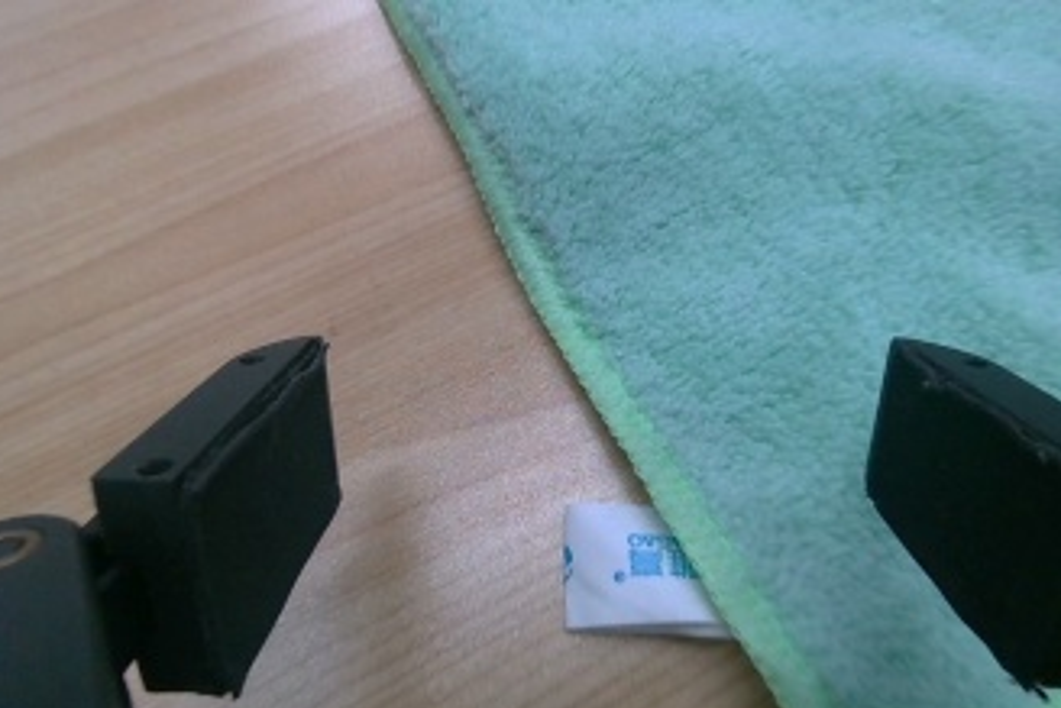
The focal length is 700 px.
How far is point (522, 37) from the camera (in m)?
0.164
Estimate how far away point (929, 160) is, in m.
0.149
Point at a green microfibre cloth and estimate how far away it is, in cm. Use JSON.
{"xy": [803, 179], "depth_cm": 14.2}
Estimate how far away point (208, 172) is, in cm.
14.8
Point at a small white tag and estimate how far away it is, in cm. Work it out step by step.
Pixel: (632, 590)
Endpoints: (563, 565), (696, 573)
Apparent size = sqrt((696 - 563)^2 + (573 - 565)^2) = 133 px
True size ≈ 2.2 cm
Distance = focal length * true size / apparent size = 700 * 2.2 / 133 = 11.6 cm
